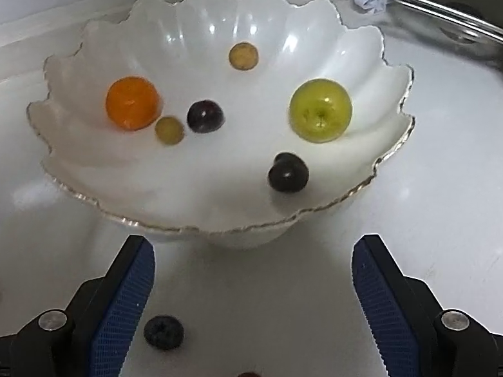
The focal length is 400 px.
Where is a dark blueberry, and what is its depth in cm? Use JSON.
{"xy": [163, 332], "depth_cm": 19.6}
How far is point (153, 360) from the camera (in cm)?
19.5
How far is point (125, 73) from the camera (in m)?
0.346
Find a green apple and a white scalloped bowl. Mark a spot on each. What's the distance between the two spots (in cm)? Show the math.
Green apple: pixel (320, 106), depth ≈ 28.5 cm
White scalloped bowl: pixel (206, 184), depth ≈ 28.3 cm
Gap in the image plane ≈ 10.0 cm
Depth gap = 28.5 − 28.3 = 0.2 cm
Straight-line distance = √(gap in the image plane² + depth gap²) = √(10.0² + 0.2²) = 10.0 cm
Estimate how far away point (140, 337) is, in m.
0.205
